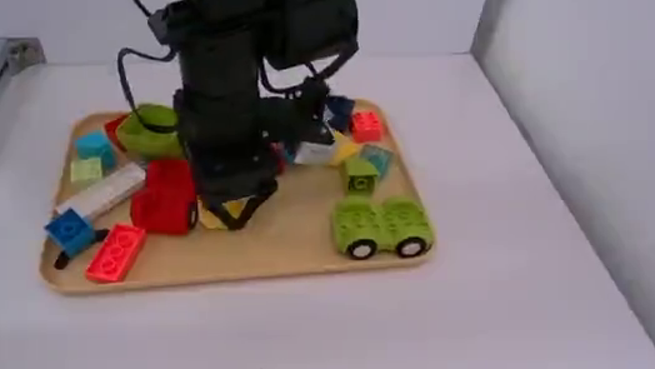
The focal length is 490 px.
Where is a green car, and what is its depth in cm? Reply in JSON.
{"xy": [366, 228], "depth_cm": 47.0}
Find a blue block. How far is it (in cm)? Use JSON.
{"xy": [69, 230], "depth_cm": 45.8}
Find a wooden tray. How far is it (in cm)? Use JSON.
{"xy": [285, 240], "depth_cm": 49.1}
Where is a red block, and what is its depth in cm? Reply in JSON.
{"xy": [116, 255], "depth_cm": 45.5}
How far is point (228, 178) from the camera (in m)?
0.389
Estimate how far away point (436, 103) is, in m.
0.661
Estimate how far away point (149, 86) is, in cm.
66.8
